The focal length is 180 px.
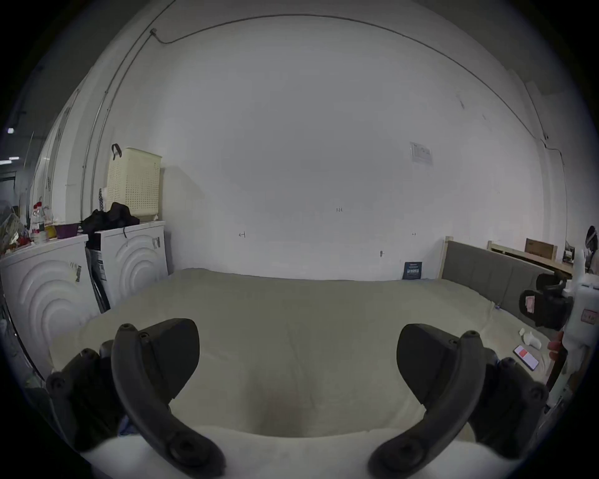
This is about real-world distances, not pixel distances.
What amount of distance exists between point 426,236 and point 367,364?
3.811ft

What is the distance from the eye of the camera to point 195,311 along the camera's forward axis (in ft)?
2.053

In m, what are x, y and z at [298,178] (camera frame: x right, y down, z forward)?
(-0.012, -0.400, 1.103)

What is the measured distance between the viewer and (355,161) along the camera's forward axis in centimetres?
108.3

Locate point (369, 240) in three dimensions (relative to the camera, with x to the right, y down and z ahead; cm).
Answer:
(48.2, 0.3, 117.1)

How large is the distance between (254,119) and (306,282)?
117.2 centimetres

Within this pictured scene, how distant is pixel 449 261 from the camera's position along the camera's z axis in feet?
3.414

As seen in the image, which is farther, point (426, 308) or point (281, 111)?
point (281, 111)

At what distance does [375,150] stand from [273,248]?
98.9 centimetres

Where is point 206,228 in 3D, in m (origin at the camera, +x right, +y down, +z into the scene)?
(-0.670, -0.083, 1.159)

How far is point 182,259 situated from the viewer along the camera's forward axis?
1195mm

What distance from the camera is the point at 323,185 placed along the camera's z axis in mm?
1111

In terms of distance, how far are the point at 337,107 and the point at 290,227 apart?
0.931 meters

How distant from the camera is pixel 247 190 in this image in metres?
1.117

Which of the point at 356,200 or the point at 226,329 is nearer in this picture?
the point at 226,329

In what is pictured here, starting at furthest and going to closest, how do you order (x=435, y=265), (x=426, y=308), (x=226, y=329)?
1. (x=435, y=265)
2. (x=426, y=308)
3. (x=226, y=329)

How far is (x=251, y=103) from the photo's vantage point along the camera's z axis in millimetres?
1004

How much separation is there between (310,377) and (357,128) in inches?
54.49

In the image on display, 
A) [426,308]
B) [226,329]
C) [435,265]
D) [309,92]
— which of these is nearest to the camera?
[226,329]

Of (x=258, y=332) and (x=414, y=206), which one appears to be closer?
(x=258, y=332)

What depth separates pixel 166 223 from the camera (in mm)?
1152

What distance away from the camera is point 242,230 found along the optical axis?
3.807 ft

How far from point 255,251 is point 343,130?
40.92 inches
